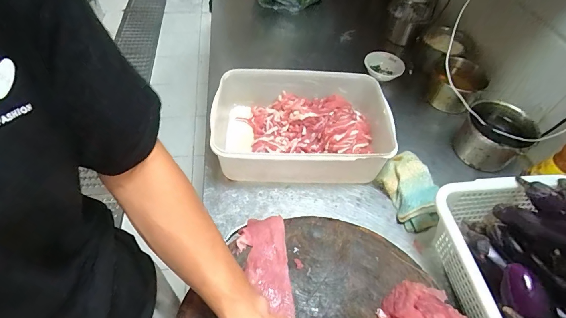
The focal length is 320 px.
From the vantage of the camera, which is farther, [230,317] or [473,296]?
[473,296]

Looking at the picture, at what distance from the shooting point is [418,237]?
25.80 inches

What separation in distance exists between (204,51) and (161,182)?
7.300 feet

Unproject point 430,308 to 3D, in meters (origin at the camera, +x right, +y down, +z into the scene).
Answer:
(0.208, 0.212, 0.447)

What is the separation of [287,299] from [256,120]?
456 millimetres

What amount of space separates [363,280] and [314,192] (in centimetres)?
23.5

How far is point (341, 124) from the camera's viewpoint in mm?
740

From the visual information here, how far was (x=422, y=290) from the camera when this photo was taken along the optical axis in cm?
48.3

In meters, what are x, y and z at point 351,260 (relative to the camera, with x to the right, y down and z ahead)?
(0.114, 0.169, 0.524)

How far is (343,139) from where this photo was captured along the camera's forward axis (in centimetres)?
72.4

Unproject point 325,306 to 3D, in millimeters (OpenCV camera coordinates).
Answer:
(63, 222, 476)

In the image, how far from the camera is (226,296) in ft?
1.151

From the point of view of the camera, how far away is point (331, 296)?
0.485m

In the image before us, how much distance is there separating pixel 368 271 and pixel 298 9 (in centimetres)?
92.9

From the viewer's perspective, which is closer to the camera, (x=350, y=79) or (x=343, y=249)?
(x=343, y=249)

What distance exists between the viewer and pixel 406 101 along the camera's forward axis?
0.914 meters

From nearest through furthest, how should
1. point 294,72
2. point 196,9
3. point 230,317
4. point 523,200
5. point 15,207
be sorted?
point 15,207 < point 230,317 < point 523,200 < point 294,72 < point 196,9

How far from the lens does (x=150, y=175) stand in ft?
1.121

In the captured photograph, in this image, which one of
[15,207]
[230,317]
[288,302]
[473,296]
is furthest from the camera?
[473,296]

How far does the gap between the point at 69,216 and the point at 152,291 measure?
0.676ft

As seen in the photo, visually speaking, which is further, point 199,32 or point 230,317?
point 199,32

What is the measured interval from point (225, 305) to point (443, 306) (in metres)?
0.317

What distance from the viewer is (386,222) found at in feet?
2.212
